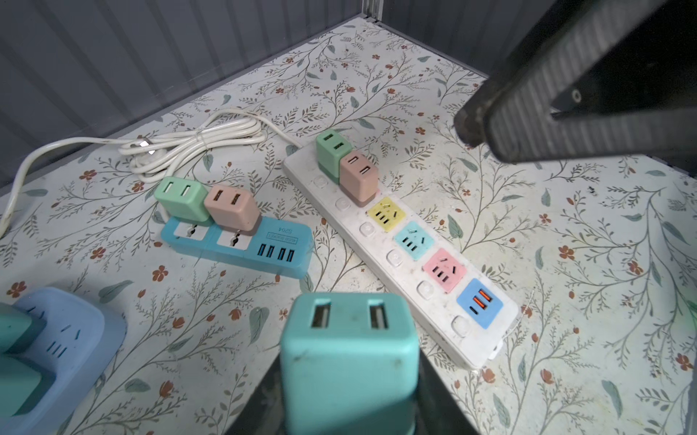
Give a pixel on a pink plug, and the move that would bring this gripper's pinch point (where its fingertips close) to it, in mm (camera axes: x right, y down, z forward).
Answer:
(358, 180), offset (11, -86, 156)

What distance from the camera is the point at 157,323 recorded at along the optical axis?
0.812 ft

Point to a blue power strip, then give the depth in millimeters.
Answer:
(241,241), 260 millimeters

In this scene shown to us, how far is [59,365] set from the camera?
7.92 inches

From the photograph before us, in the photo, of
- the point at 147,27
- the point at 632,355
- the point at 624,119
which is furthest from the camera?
the point at 147,27

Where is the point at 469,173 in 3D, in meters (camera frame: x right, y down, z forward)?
(0.177, -0.060, 0.358)

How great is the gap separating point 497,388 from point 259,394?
0.833 ft

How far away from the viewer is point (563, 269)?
290mm

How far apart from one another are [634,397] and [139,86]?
722mm

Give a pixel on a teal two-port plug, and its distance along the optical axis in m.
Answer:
(349,358), 0.067 m

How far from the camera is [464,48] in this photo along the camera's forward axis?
0.56m

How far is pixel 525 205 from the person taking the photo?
0.33 meters

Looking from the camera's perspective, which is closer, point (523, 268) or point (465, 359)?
point (465, 359)

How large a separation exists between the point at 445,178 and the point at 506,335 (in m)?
0.20

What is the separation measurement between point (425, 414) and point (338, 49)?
0.59 m

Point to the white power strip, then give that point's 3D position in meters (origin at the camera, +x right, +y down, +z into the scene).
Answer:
(396, 241), at (0.052, 0.025, 0.267)

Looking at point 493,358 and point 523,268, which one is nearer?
point 493,358

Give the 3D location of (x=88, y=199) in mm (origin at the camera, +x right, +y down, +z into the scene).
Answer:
(-336, -21, 315)

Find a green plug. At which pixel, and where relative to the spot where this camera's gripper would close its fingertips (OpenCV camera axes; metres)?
(331, 154), offset (-0.018, -0.115, 0.172)

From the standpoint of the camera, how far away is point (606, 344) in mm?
252

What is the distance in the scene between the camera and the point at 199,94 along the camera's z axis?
1.455 feet

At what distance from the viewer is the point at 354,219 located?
27.8cm
